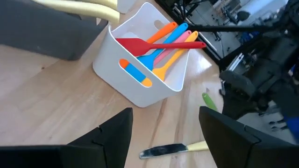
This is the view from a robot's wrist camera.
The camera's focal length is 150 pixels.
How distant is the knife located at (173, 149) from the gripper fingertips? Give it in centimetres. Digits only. 18.3
